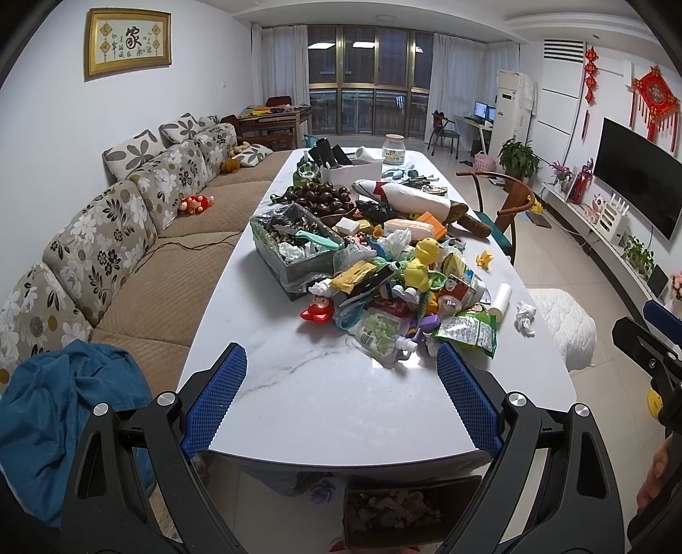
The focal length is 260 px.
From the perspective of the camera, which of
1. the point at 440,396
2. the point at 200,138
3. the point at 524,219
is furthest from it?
the point at 524,219

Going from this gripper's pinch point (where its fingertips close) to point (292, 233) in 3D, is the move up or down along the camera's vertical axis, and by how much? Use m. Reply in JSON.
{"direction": "up", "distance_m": 0.133}

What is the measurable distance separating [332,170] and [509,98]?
3732mm

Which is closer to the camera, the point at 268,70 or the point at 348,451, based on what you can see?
the point at 348,451

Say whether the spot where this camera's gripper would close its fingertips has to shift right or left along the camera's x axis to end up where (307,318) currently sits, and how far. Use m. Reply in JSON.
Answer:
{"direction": "left", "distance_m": 0.066}

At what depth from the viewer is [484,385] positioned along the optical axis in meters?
0.084

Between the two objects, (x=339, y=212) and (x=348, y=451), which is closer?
(x=348, y=451)

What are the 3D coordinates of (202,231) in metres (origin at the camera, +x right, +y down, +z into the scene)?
(-0.852, -0.278, 1.417)

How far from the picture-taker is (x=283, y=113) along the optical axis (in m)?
2.870

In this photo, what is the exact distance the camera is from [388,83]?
3.980 meters

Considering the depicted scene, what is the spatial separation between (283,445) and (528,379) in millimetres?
461

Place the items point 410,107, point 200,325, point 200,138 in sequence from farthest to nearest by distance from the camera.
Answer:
point 410,107, point 200,138, point 200,325

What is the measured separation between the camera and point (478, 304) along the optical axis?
46.6 centimetres

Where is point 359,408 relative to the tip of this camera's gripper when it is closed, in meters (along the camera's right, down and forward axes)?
(0.026, 0.174, 0.249)

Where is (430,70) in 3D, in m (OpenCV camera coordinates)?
(1.679, -3.974, 3.685)

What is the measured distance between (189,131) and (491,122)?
175.52 inches

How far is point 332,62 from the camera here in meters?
3.678

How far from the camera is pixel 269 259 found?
57.5cm

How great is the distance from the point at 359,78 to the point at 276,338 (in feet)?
17.075

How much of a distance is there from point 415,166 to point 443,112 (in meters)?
4.128

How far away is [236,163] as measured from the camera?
220.7 cm

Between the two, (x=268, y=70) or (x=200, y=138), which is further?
(x=268, y=70)

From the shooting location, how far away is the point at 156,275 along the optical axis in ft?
3.724

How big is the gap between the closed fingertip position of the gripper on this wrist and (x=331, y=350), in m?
0.347

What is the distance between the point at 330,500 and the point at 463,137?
5.470m

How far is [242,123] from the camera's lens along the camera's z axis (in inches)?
113.76

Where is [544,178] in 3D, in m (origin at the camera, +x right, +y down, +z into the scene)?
(2.712, -1.328, 2.576)
